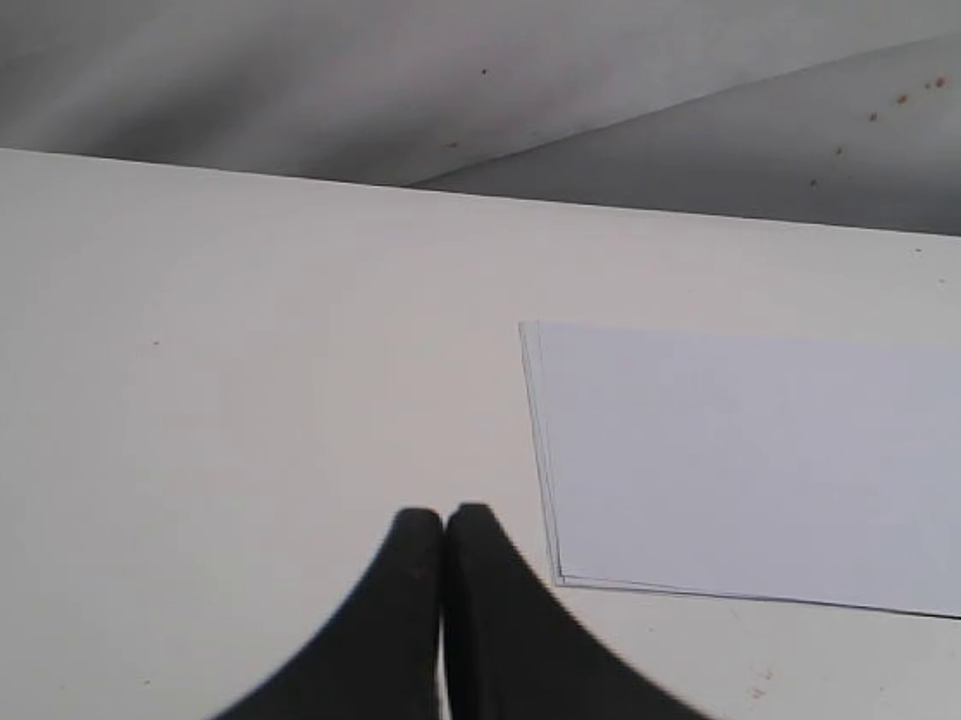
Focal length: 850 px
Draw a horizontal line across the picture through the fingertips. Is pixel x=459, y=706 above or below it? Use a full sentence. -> Pixel x=459, y=706 appears below the fingertips in the picture.
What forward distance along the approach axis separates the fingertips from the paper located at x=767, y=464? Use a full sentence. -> To be level with the paper located at x=767, y=464, the gripper must still advance 0.281 metres.
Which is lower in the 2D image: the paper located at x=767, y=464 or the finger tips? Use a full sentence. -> In the 2D image, the finger tips appear lower than the paper located at x=767, y=464.
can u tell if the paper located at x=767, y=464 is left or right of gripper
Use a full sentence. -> To bring the tool in line with the paper located at x=767, y=464, nudge it right.
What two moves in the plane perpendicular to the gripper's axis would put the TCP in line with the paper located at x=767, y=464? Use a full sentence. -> To center the paper located at x=767, y=464 on the tool axis, the gripper moves 0.163 metres to the right and 0.118 metres down.
